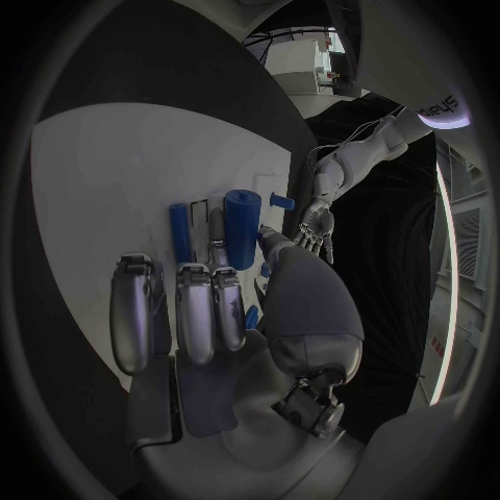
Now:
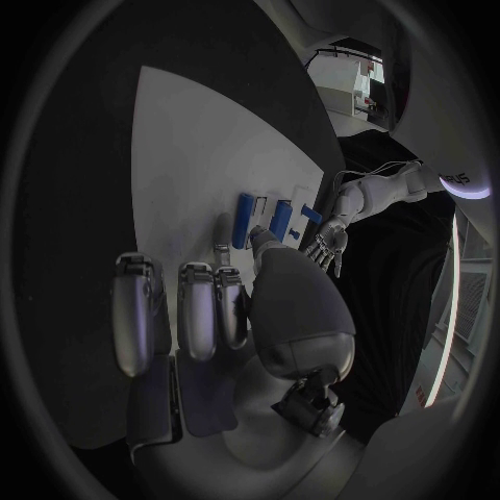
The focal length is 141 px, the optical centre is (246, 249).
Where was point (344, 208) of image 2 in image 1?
[323, 187]
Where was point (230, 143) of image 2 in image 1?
[141, 150]
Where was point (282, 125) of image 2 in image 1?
[217, 107]
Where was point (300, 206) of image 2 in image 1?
[268, 197]
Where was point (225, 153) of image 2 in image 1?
[136, 165]
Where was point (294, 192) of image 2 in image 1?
[254, 181]
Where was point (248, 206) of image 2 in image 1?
[181, 217]
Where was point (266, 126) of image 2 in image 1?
[190, 114]
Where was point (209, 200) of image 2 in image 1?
[130, 227]
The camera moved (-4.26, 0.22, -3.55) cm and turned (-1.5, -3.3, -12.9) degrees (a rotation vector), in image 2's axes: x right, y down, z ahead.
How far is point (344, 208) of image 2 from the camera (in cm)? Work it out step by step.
Match in image 1: (323, 187)
Lens distortion: too large to triangulate
Depth: about 37.7 cm
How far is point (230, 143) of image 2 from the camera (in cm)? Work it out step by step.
Match in image 1: (141, 150)
Lens distortion: too large to triangulate
Depth: about 11.3 cm
